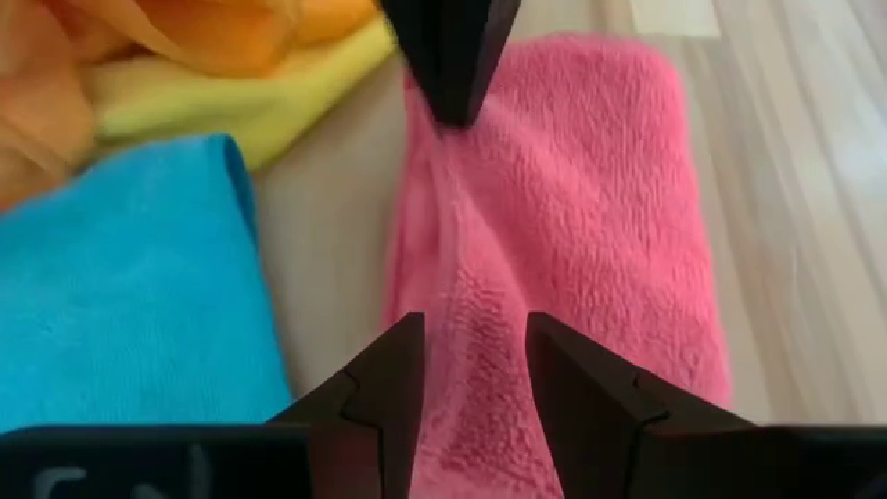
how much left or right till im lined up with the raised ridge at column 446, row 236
left 0.009 m
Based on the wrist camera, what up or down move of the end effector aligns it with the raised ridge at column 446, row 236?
up 0.015 m
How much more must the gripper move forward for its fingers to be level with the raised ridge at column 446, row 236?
0.025 m
